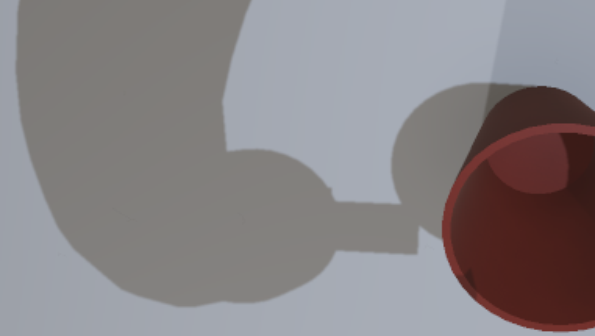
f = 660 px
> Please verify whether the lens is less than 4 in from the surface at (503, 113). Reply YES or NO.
NO
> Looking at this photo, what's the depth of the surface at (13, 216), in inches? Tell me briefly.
From the lens, the surface at (13, 216) is about 15.8 in away.
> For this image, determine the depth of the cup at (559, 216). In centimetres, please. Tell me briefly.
The estimated depth of the cup at (559, 216) from the camera is 28.6 cm.
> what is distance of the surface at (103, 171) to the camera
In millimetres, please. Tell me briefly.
From the viewpoint of this photo, the surface at (103, 171) is 374 mm away.
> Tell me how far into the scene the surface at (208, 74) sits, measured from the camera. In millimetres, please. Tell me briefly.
Measured from the camera, the surface at (208, 74) is 335 mm away.
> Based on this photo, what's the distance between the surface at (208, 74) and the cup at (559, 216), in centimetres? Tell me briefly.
The cup at (559, 216) lies at a distance from the surface at (208, 74) of about 18.3 cm.
